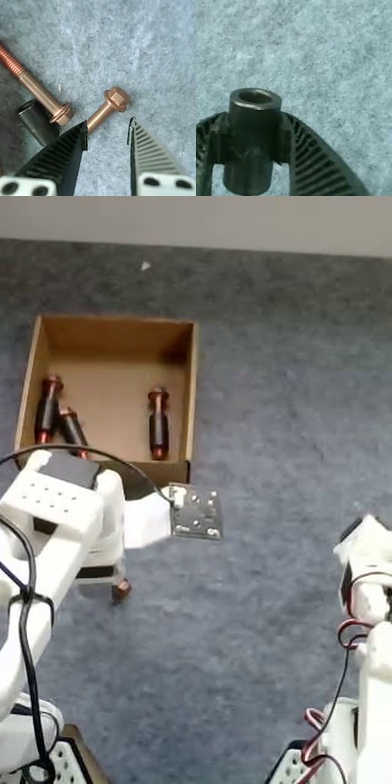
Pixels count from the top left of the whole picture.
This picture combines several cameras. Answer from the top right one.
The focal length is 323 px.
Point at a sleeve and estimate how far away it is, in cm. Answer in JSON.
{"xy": [248, 160], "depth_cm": 11.0}
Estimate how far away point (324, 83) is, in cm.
15.7
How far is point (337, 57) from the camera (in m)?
0.158
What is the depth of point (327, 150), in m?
0.100
